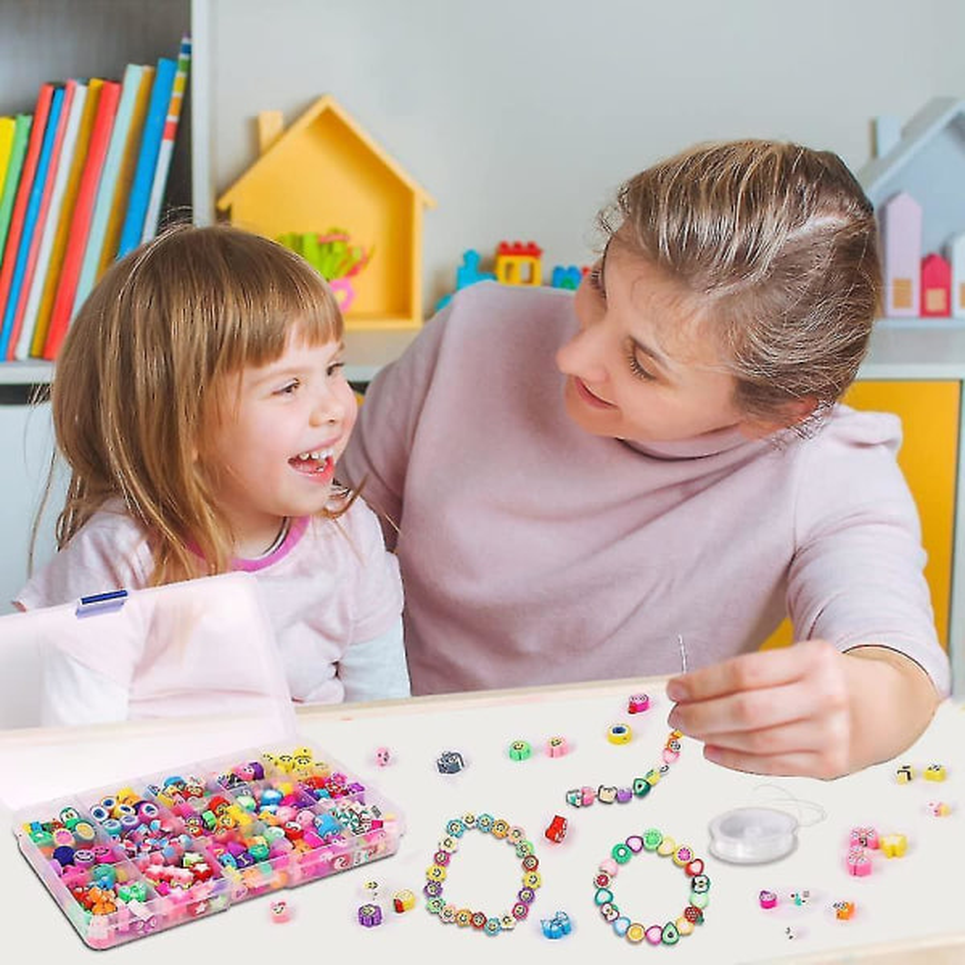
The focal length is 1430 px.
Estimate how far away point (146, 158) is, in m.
1.934
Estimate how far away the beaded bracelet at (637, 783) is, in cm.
81.4
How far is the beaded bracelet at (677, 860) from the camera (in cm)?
71.3
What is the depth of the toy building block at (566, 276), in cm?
239.1
